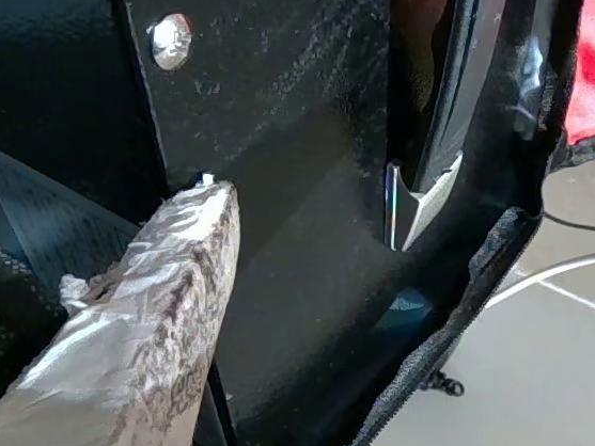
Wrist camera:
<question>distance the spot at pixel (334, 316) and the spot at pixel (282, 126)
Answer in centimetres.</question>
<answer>Around 7.0 cm.</answer>
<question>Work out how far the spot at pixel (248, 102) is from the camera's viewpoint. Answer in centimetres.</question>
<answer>Around 13.7 cm.</answer>
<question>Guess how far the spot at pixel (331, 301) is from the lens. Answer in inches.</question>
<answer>Around 7.6 in.</answer>
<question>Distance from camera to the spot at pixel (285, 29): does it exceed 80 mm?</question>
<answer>Yes.</answer>
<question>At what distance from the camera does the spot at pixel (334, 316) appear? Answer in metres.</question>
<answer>Around 0.198 m.</answer>
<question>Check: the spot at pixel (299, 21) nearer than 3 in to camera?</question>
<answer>No.</answer>
